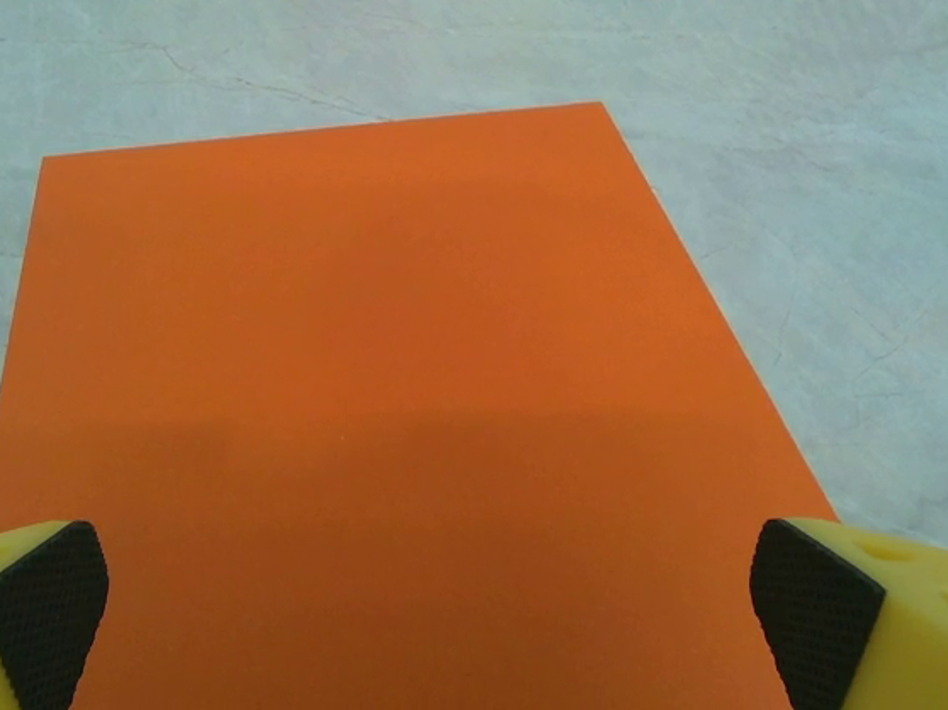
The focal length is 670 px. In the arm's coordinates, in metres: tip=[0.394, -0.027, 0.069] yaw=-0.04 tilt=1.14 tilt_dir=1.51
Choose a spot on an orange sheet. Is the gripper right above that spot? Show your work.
Orange sheet: pixel (398, 403)
Spot straight below the gripper: (409, 642)
Offset right in the picture ≈ -0.003 m
Offset up in the picture ≈ 0.054 m
Picture right, in the arm's axes = (cos(yaw), sin(yaw)) = (cos(-0.04), sin(-0.04)) = (0.999, -0.040)
Picture up, in the arm's axes = (-sin(yaw), cos(yaw)) = (0.040, 0.999)
Move = offset right × picture right + offset up × picture up = -0.003 × (0.999, -0.040) + 0.054 × (0.040, 0.999) = (-0.001, 0.054) m
Target = tip + move = (0.394, -0.027) + (-0.001, 0.054) = (0.393, 0.027) m
Distance to move = √((-0.001)² + 0.054²) = 0.054 m
Lined up (within 0.02 m)? 0.054 ≥ 0.02, so no
